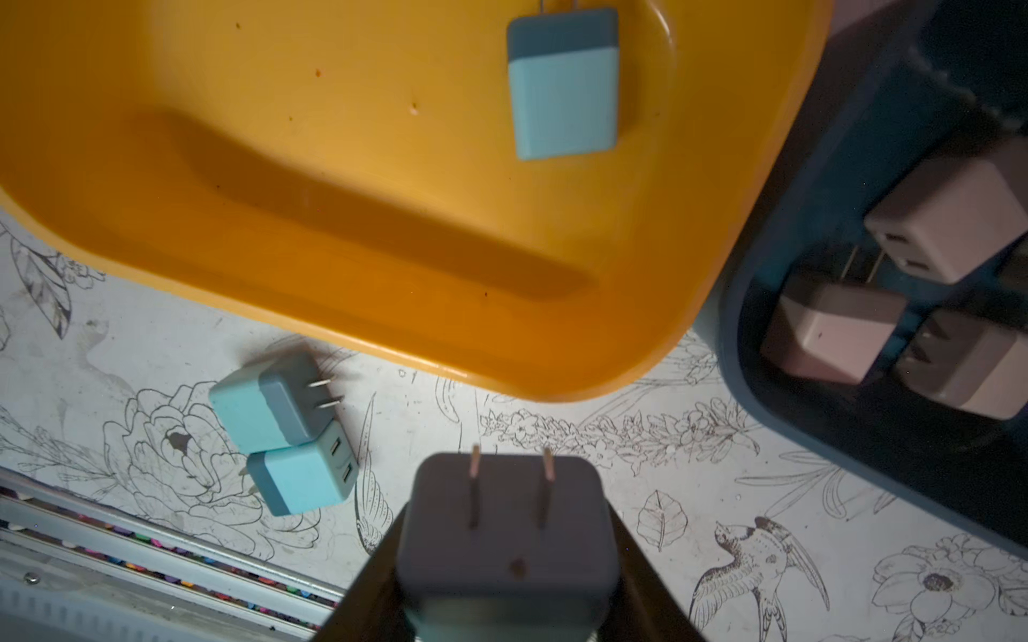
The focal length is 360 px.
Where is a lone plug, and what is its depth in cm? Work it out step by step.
Position in the image: (561, 89)
Edge pixels: (509, 86), (618, 81)
Span in pixels = √((618 - 509)² + (86 - 81)²) = 109 px
True span ≈ 4.1 cm
Depth = focal length × true span / span in pixels = 360 × 4.1 / 109 = 13.5 cm
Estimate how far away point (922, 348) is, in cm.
18.7
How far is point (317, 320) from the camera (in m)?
0.128
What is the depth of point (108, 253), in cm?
12.1
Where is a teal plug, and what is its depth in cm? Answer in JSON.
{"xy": [506, 517], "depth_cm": 6.8}
